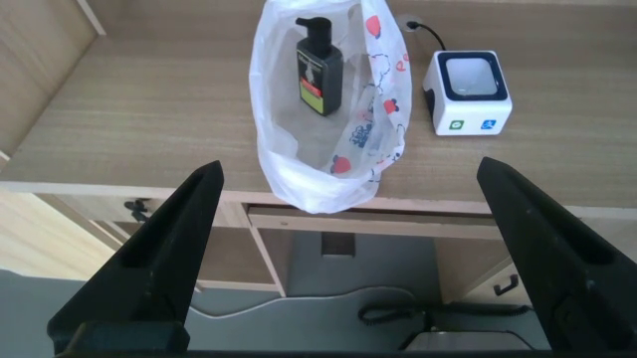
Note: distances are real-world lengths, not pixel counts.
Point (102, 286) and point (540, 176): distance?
508 mm
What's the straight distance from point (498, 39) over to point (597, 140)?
254 mm
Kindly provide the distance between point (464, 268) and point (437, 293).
215 mm
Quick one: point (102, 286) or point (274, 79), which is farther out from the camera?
point (274, 79)
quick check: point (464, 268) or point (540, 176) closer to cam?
point (540, 176)
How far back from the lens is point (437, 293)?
1057 mm
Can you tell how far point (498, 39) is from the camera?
606 mm
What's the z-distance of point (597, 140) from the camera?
474 mm
